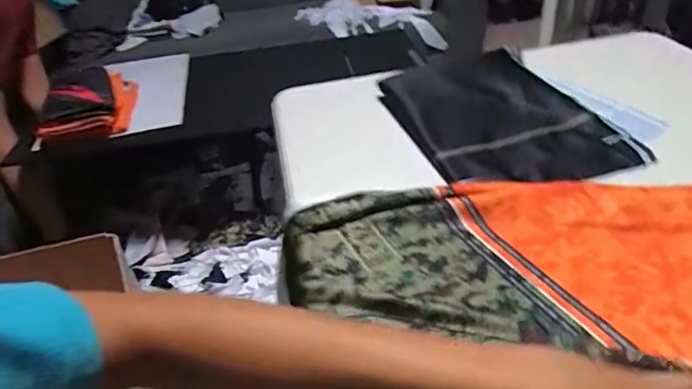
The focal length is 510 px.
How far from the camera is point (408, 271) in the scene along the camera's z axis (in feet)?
1.376

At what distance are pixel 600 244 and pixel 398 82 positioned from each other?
295mm

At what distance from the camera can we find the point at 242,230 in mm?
1500

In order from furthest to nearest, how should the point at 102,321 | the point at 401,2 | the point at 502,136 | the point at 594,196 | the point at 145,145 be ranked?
1. the point at 401,2
2. the point at 145,145
3. the point at 502,136
4. the point at 594,196
5. the point at 102,321

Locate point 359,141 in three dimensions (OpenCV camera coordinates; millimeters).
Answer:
(20, -81, 772)

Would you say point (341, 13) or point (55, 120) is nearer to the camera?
point (55, 120)

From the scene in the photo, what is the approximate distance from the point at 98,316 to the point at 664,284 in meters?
0.404

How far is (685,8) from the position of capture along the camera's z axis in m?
1.632

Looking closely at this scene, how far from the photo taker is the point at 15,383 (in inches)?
8.86

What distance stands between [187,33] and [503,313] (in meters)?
2.036

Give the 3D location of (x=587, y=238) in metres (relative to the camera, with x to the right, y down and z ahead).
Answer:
(0.210, 0.038, 0.441)

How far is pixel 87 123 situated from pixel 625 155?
1249 millimetres

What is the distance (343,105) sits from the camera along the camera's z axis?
713 mm

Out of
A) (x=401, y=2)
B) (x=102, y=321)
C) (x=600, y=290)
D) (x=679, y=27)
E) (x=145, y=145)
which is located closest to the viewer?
(x=102, y=321)

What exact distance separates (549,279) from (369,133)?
0.406m

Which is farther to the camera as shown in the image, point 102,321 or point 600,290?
point 600,290

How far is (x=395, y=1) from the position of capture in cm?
218.4

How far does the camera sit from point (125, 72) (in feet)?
5.950

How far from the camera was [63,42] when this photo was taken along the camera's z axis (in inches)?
85.49

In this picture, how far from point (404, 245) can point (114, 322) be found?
0.243 m

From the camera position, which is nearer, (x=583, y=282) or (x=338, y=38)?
(x=583, y=282)

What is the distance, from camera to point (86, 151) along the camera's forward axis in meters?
1.290

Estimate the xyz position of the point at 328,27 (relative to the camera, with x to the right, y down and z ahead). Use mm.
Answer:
(-68, -664, 2013)
